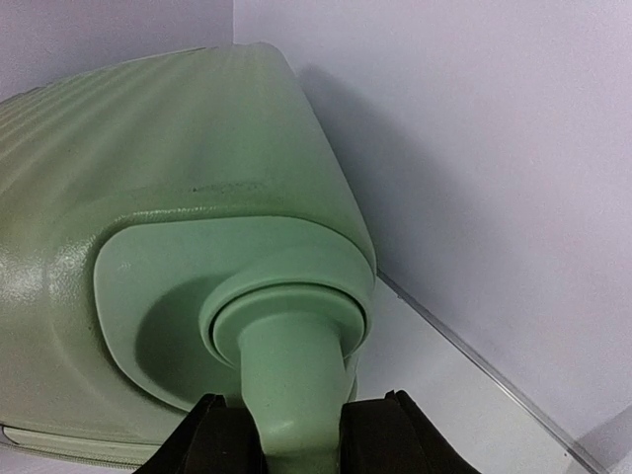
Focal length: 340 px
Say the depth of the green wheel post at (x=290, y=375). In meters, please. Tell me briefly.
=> Roughly 0.071m from the viewpoint.
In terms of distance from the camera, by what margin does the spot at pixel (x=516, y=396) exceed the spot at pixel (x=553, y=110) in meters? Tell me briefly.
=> About 0.082m further away.
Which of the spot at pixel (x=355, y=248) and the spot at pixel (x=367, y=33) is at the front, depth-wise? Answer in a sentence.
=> Pretty sure it's the spot at pixel (x=355, y=248).
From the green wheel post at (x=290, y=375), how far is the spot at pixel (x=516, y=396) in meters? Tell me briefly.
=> About 0.330m, straight-line.
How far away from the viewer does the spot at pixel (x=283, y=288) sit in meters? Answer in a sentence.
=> The spot at pixel (x=283, y=288) sits about 0.081m away.
